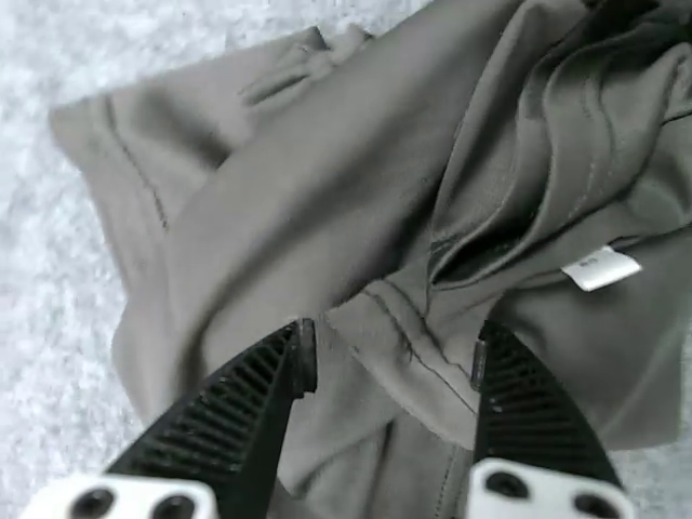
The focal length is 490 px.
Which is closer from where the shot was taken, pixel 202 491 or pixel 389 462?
pixel 202 491

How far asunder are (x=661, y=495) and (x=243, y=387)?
0.17 meters

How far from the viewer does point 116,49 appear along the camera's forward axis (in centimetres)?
16.3

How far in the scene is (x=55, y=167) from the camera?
17.0 cm

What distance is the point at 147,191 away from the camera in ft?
0.53

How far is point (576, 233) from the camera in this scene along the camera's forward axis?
12.6 centimetres

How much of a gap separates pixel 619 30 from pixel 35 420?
227 millimetres

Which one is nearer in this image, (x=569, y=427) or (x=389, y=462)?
(x=569, y=427)

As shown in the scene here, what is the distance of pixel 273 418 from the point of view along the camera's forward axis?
3.97 inches

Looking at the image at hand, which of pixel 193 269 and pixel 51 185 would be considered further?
pixel 51 185

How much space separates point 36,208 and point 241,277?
92mm

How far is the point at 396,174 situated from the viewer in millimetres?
130

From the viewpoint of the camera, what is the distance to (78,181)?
0.558 feet

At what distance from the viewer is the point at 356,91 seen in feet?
0.40

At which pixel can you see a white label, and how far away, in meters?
(599, 268), 0.123 meters

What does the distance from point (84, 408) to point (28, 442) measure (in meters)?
0.03

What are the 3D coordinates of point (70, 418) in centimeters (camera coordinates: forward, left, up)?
(18.3, 9.7, -6.1)

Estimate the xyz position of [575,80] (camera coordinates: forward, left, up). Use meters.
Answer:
(0.125, -0.062, 0.044)
